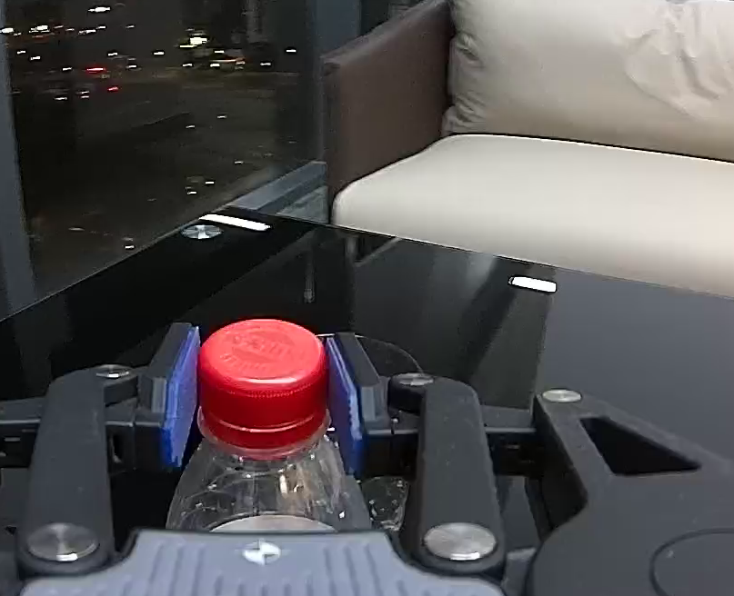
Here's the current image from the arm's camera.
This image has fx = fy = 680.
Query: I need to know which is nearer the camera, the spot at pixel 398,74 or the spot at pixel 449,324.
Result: The spot at pixel 449,324.
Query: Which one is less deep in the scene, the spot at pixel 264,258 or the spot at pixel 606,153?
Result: The spot at pixel 264,258.
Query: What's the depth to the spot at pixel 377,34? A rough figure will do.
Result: ~1118 mm.
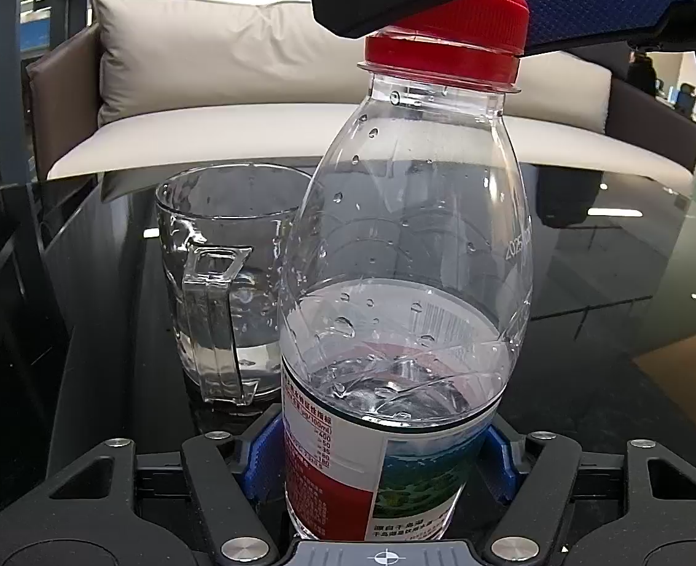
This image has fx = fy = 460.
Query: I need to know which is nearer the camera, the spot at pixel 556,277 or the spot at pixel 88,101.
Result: The spot at pixel 556,277.
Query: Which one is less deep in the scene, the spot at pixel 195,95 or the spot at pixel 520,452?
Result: The spot at pixel 520,452.
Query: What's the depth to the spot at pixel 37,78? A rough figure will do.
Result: ~646 mm.
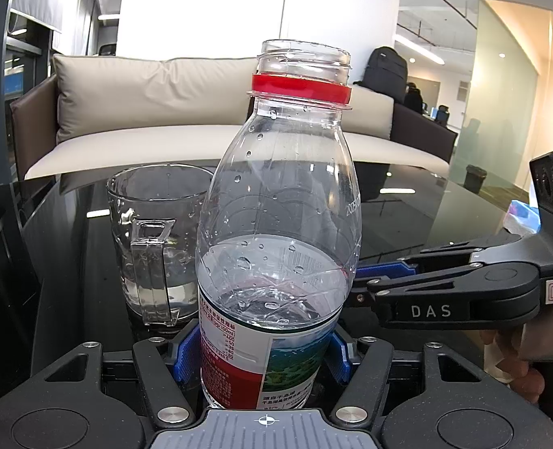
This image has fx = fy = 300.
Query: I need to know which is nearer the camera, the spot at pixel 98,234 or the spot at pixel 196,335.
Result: The spot at pixel 196,335.
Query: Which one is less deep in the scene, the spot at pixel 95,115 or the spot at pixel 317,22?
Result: The spot at pixel 95,115.
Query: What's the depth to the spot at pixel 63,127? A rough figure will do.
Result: ~1038 mm.
